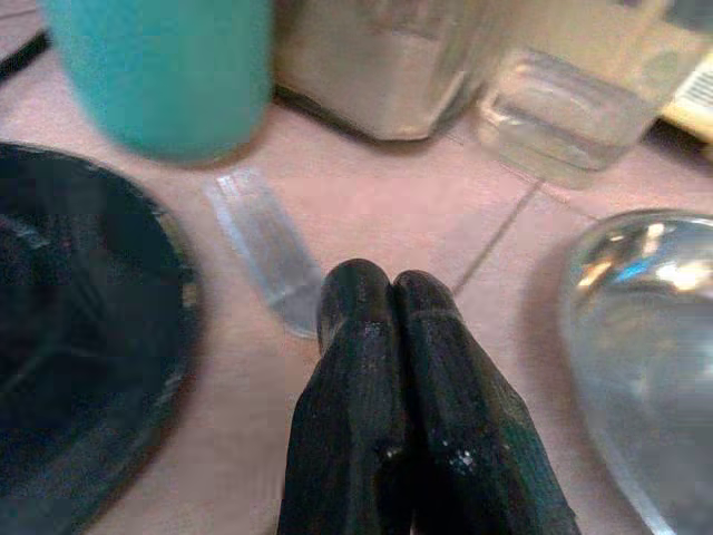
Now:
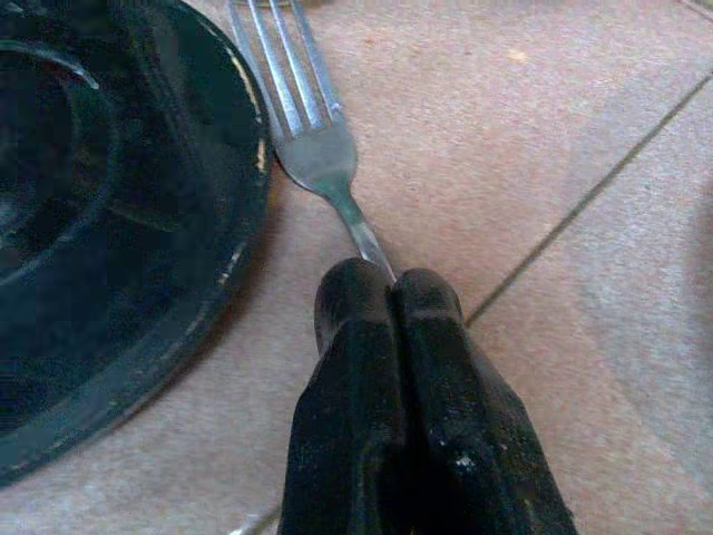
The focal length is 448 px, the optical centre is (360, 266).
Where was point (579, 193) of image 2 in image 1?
hidden
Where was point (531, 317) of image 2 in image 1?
hidden
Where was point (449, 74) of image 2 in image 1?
[335, 217]
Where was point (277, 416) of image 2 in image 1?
[213, 519]
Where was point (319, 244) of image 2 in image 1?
[239, 363]
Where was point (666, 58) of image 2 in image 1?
[488, 199]
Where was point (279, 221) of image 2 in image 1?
[204, 347]
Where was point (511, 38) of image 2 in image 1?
[381, 186]
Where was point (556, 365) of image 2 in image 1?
hidden
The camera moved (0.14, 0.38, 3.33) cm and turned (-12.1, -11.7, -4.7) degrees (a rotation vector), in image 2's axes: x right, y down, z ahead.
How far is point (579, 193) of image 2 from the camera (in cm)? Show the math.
Match in image 1: hidden, so can't triangulate
Estimated depth ≈ 12.9 cm
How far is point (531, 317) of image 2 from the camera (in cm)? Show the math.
Match in image 1: hidden, so can't triangulate
Estimated depth ≈ 11.4 cm
